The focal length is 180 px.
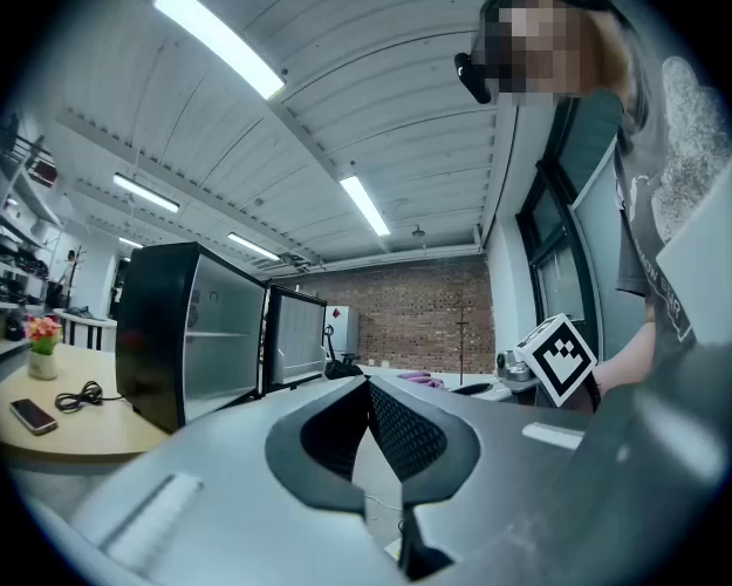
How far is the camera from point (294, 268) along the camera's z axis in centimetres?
446.1

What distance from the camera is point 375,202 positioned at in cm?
194.8

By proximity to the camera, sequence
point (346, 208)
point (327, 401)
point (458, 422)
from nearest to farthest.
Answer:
1. point (458, 422)
2. point (327, 401)
3. point (346, 208)

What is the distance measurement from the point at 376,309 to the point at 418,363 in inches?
52.28

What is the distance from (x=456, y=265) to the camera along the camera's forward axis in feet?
10.36

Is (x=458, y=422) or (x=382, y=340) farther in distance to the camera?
(x=382, y=340)

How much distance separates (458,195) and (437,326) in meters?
2.20

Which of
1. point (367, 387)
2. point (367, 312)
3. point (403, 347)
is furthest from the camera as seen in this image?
point (367, 312)

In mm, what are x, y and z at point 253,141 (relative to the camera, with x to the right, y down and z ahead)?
(-1182, -1590, 1326)

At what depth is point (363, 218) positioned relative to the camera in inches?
99.79

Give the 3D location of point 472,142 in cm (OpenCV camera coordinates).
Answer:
(107.3, -151.9, 129.7)

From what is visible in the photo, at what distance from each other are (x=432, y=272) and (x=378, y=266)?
113.0 centimetres

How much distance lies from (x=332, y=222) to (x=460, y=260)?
97.94 inches

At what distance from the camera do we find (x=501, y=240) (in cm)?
206.0

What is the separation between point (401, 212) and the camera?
2.59m

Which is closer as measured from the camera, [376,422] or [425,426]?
[425,426]

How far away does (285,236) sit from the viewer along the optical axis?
3.40 m

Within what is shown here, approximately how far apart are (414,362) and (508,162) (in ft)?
10.73

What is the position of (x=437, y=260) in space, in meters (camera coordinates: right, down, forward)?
(1.404, -0.634, 3.315)

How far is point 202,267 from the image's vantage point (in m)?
0.41

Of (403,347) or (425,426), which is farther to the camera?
(403,347)

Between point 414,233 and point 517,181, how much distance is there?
1.51 m

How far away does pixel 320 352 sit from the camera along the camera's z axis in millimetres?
939
